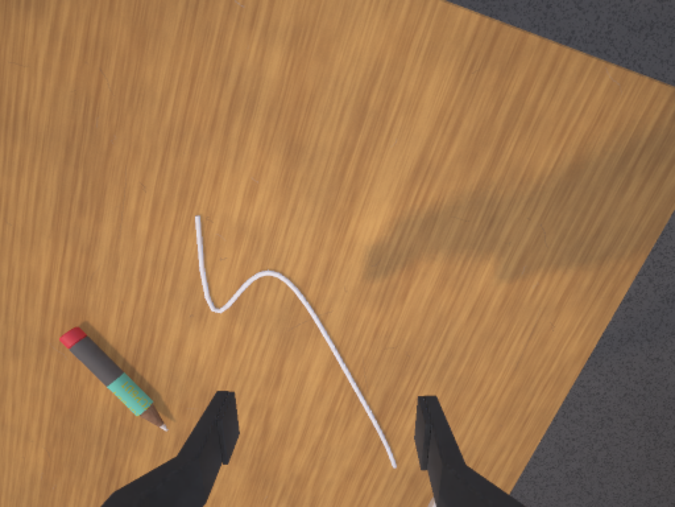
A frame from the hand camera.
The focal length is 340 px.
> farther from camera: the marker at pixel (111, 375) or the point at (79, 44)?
marker at pixel (111, 375)
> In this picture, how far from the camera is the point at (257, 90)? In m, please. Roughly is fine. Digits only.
0.21
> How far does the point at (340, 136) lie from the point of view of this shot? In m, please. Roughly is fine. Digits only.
0.21
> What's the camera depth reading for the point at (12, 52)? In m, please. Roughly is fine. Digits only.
0.21
